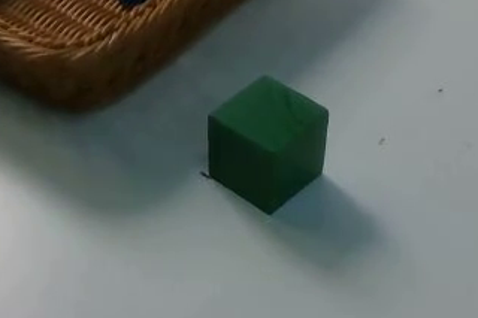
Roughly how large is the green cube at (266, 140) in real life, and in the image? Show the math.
Real size: about 6.7 cm
Endpoints: (235, 190), (298, 93)
Apparent size = sqrt((298 - 235)^2 + (190 - 93)^2) = 116 px
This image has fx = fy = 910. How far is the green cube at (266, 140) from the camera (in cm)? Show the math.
Distance from the camera = focal length * real size / apparent size = 910 * 6.7 / 116 = 52.6 cm
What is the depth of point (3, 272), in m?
0.508
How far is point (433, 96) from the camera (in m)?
0.596
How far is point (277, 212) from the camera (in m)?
0.532
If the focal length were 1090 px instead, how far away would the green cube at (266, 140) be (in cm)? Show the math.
Distance from the camera = focal length * real size / apparent size = 1090 * 6.7 / 116 = 63.0 cm
